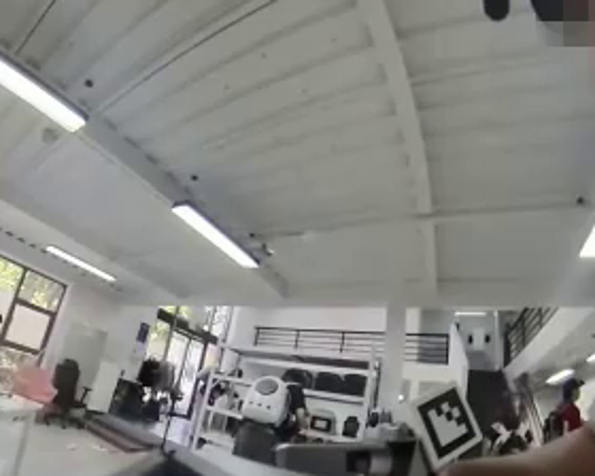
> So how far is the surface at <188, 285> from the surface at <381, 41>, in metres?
Close to 4.171 metres.
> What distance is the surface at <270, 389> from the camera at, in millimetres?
Somewhere near 2422 millimetres.
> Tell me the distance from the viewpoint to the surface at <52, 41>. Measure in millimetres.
It's 1524 millimetres away.
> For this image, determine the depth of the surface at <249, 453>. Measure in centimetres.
It's roughly 224.3 centimetres from the lens.
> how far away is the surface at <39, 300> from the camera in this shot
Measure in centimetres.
Its depth is about 392.9 centimetres.
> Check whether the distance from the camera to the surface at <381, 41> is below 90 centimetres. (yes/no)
No
